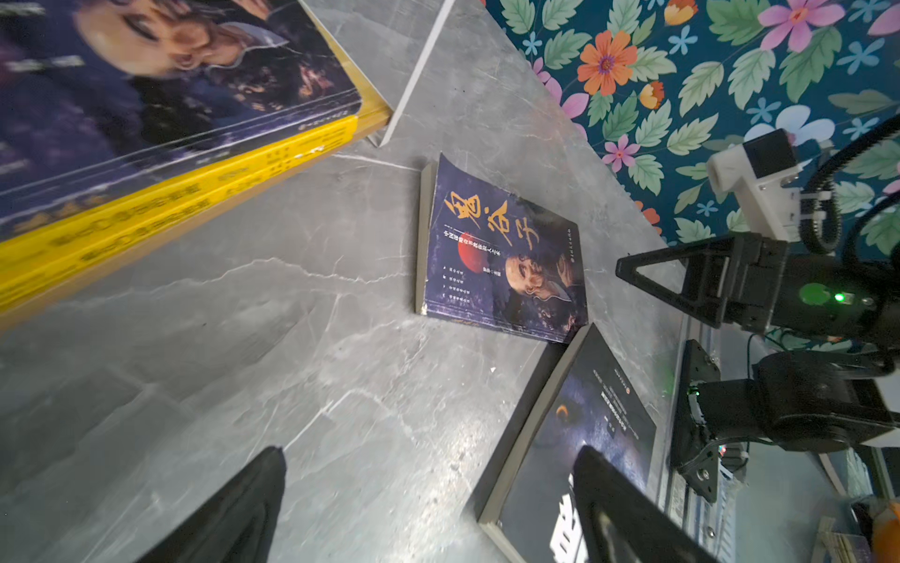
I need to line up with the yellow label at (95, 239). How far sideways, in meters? 0.148 m to the left
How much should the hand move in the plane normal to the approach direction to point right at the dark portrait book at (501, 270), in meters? 0.073 m to the right, 0.041 m down
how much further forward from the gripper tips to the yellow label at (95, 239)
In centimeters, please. around 7.5 cm
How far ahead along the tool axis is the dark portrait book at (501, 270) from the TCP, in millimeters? around 224 mm
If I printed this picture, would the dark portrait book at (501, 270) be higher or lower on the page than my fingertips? higher
